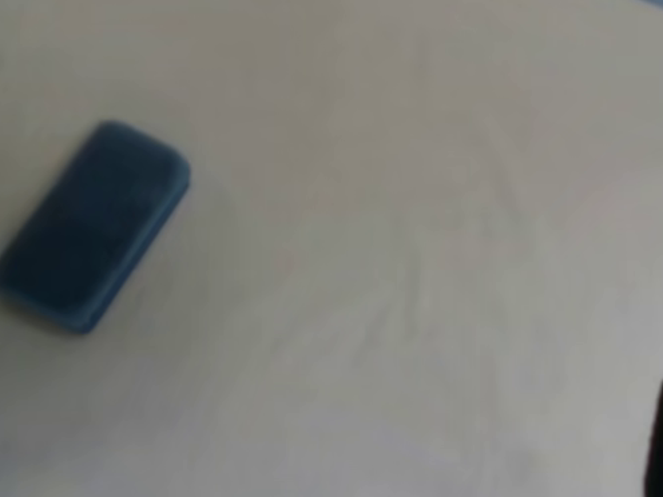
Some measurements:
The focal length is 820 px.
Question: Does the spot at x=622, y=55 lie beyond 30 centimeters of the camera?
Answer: Yep

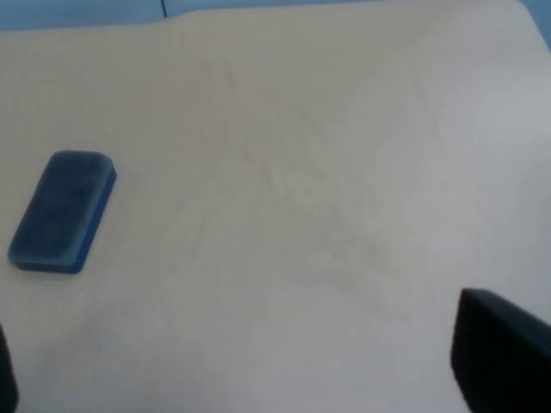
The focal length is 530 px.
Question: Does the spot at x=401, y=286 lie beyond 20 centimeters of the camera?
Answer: Yep

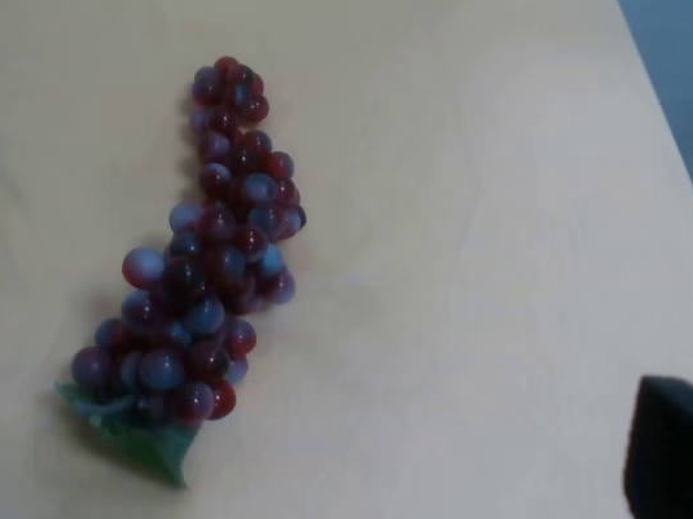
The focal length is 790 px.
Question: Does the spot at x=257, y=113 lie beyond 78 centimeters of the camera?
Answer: Nope

